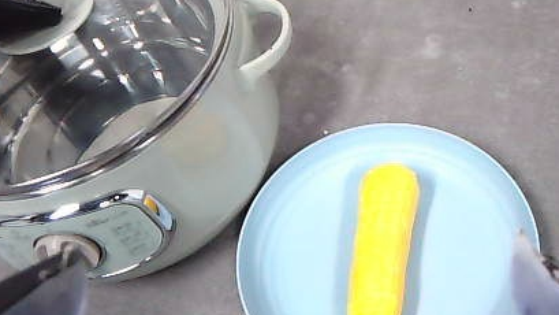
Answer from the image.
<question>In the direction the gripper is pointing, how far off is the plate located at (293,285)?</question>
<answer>Around 0.249 m</answer>
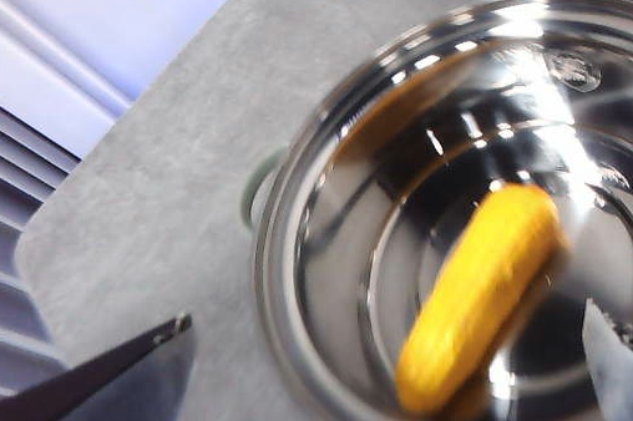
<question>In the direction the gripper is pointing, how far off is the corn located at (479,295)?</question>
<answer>Around 0.130 m</answer>
